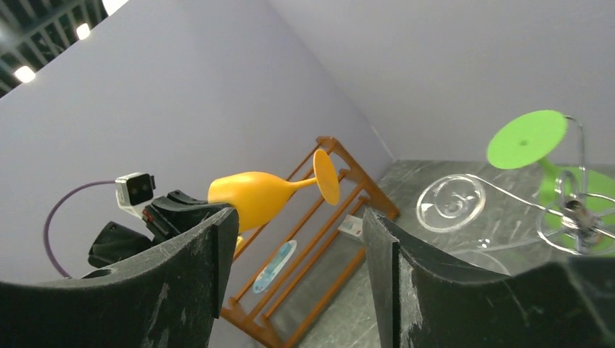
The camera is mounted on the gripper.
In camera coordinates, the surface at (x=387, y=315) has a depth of 9.9 cm.
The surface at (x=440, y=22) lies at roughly 60.1 cm from the camera.
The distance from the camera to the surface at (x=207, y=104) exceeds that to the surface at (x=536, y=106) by 25.8 cm.
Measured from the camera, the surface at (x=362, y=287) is 78.8 cm away.
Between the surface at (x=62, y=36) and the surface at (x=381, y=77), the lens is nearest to the surface at (x=381, y=77).
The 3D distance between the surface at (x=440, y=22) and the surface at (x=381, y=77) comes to 25.5 cm.
